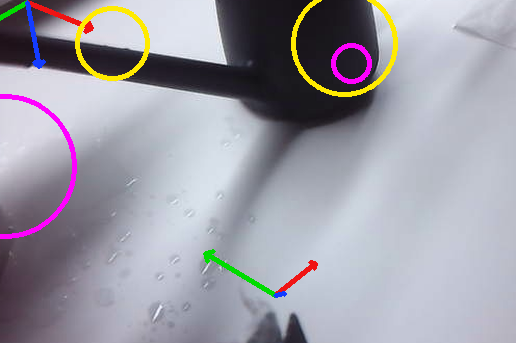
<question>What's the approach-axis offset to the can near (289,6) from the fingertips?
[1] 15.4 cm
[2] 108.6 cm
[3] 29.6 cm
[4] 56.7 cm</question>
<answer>3</answer>
